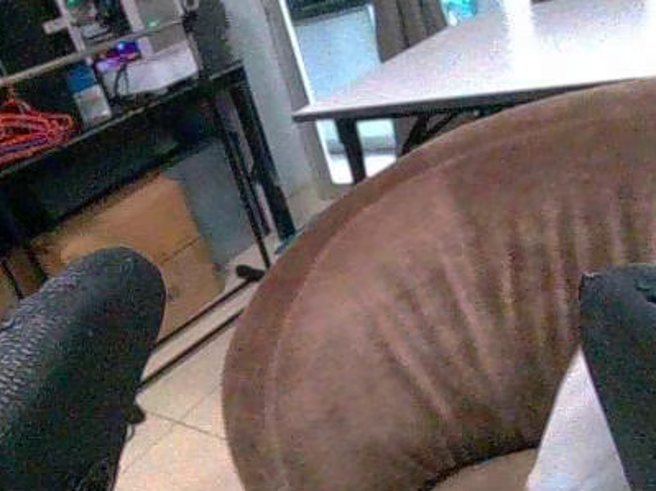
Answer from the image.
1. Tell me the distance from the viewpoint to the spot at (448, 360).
75.9cm
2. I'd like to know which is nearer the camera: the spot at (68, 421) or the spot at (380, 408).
the spot at (68, 421)
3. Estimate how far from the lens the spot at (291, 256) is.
77.9cm
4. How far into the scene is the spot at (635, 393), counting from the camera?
8.7cm
